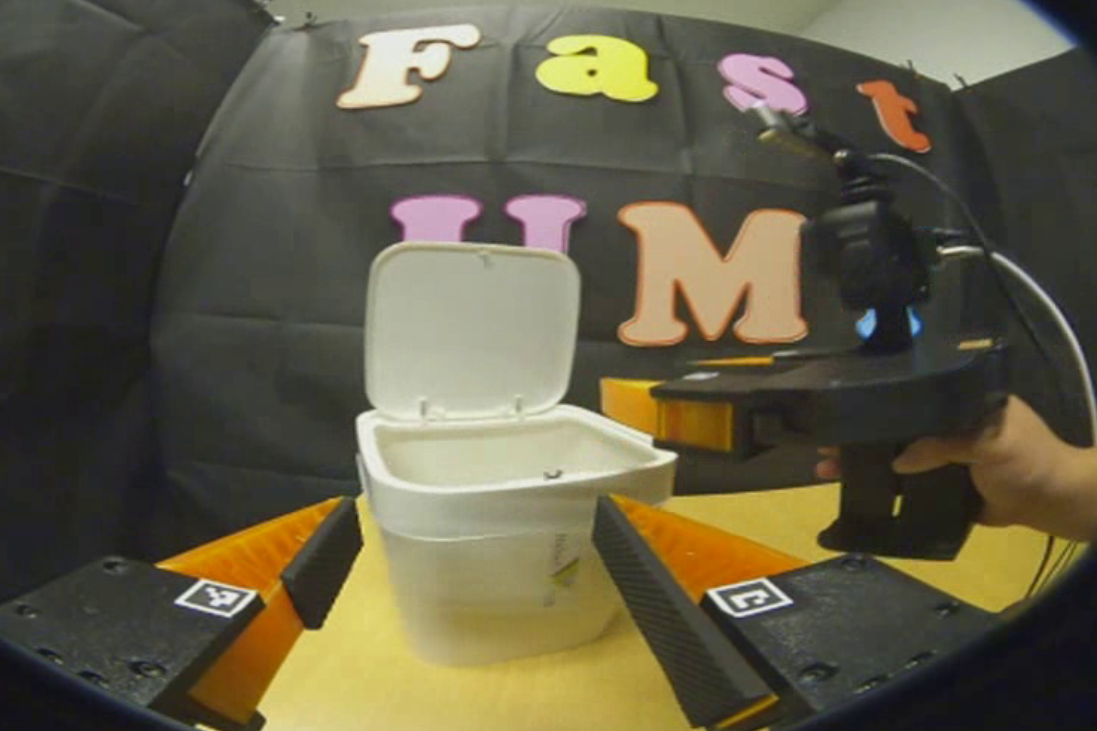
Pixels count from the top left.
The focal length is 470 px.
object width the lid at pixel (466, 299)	19.7 centimeters.
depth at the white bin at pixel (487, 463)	43.3 centimeters.
